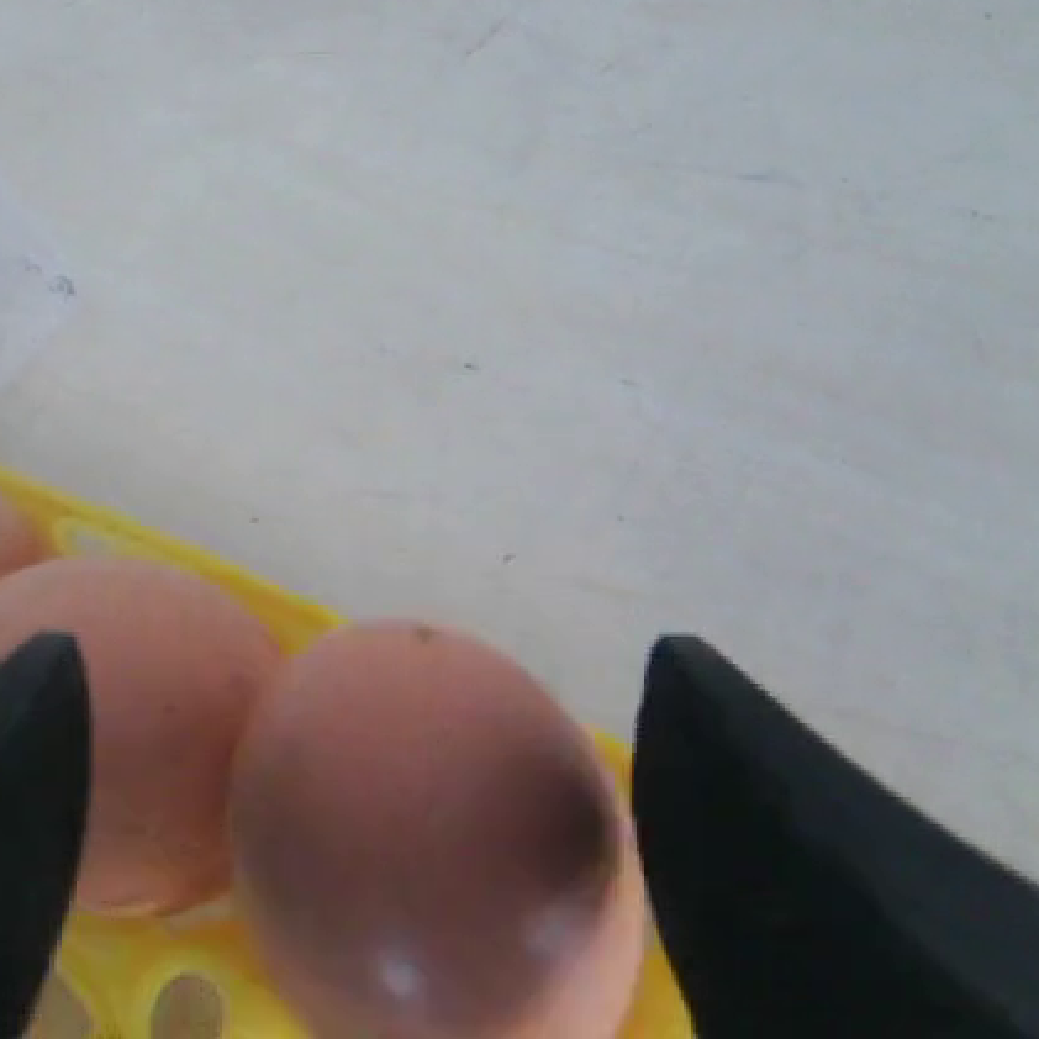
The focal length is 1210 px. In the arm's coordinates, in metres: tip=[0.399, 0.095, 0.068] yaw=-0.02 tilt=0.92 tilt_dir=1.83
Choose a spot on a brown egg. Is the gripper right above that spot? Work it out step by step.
Brown egg: pixel (428, 845)
Going straight down, the gripper lands at: (368, 719)
Offset right in the picture ≈ 0.007 m
Offset up in the picture ≈ -0.014 m
Picture right, in the arm's axes = (cos(yaw), sin(yaw)) = (cos(-0.02), sin(-0.02)) = (1.000, -0.020)
Picture up, in the arm's axes = (-sin(yaw), cos(yaw)) = (0.020, 1.000)
Move = offset right × picture right + offset up × picture up = 0.007 × (1.000, -0.020) + (-0.014) × (0.020, 1.000) = (0.007, -0.014) m
Target = tip + move = (0.399, 0.095) + (0.007, -0.014) = (0.406, 0.081) m
Length of the move = √(0.007² + (-0.014)²) = 0.016 m
Lined up (within 0.02 m)? 0.016 < 0.02, so yes
